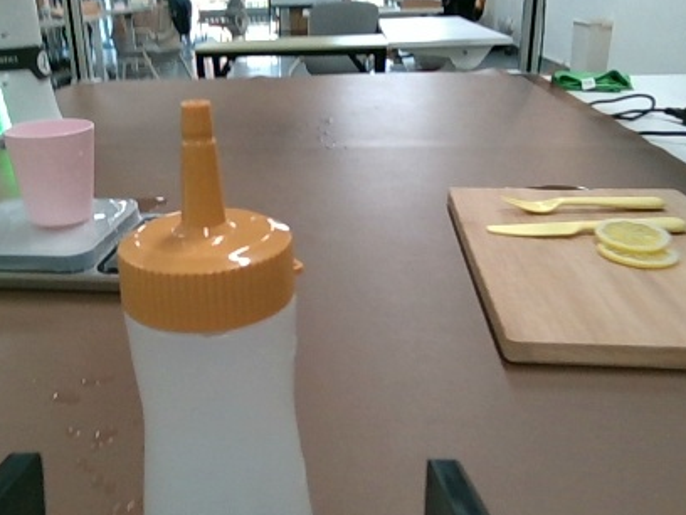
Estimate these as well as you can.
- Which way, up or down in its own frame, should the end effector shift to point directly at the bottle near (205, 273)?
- For pointing at the bottle near (205, 273), the required vertical shift in the end effector's frame is up.
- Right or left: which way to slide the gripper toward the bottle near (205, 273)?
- To bring the tool in line with the bottle near (205, 273), nudge it left.
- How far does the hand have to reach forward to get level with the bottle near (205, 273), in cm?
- The axial distance from the jaws to the bottle near (205, 273) is 1.8 cm.
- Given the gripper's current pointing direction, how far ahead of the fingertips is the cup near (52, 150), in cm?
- Measured along the approach axis, the fingertips are short of the cup near (52, 150) by 38.2 cm.
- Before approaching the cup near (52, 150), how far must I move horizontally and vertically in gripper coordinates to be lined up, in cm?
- To center the cup near (52, 150) on the tool axis, the gripper moves 17.5 cm left and 8.4 cm up.
